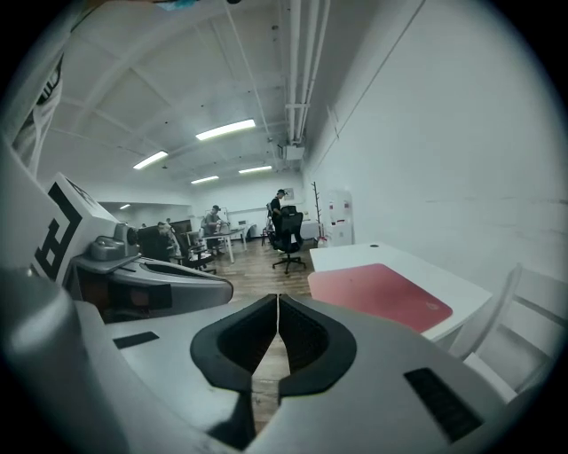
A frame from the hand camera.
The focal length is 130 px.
Input: Point (202,129) closer than the mat? True or false? If something is missing from the image, reply 'skip'.
Output: false
Input: how far away is point (338,124) from the camera in this shot
[meters] Roughly is fine.
Output: around 1.6 m
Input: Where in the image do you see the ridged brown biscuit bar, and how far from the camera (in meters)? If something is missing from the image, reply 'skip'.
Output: skip
